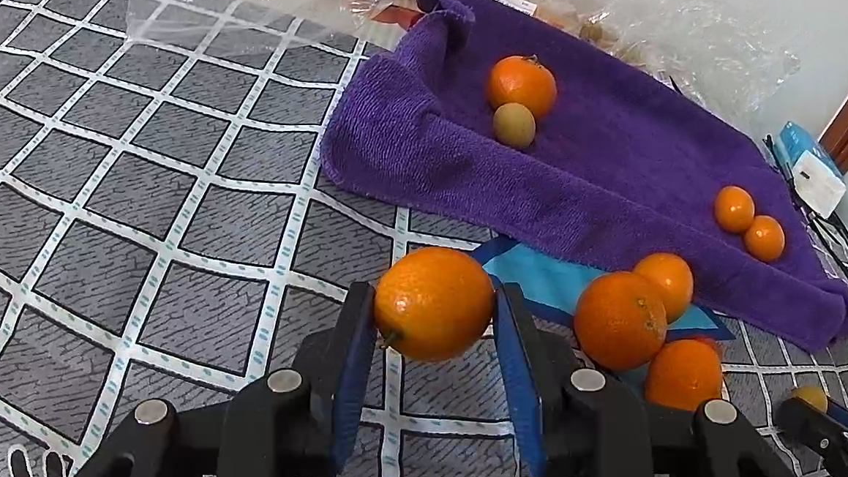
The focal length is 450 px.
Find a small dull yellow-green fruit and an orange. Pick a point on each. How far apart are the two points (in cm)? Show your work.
Small dull yellow-green fruit: at (512, 120), depth ≈ 23.4 cm
Orange: at (434, 298), depth ≈ 10.0 cm
Difference across the image ≈ 7.2 cm
Depth difference = 23.4 - 10.0 = 13.4 cm
Distance = sqrt(difference across the image^2 + depth difference^2) = sqrt(7.2^2 + 13.4^2) = 15.2 cm
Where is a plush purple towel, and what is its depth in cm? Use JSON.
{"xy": [625, 166], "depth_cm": 28.1}
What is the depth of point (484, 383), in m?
0.140
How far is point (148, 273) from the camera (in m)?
0.125
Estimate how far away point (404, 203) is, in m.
0.188
